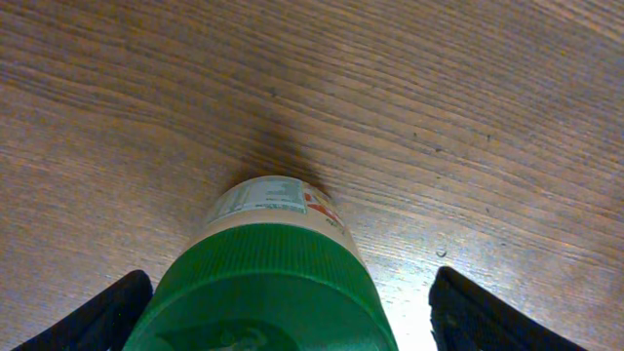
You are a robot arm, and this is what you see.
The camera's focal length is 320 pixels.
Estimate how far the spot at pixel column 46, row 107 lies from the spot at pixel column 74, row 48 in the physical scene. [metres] Approximately 0.028 m
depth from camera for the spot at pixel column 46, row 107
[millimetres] Approximately 132 mm
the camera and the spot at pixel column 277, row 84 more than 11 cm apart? Yes
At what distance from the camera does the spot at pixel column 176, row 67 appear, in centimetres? Approximately 13.2 cm
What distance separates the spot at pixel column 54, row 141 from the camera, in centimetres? Approximately 13.5 cm
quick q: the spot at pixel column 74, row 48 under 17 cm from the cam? Yes
